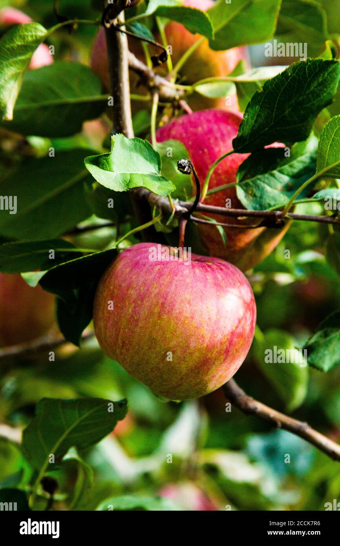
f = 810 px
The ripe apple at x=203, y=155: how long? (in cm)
About 8.3 centimetres.
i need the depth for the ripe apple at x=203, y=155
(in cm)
I'd estimate 40.6 centimetres.
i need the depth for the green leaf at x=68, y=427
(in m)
Roughly 0.420 metres.
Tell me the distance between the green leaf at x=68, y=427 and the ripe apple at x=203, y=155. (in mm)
Close to 156 millimetres.
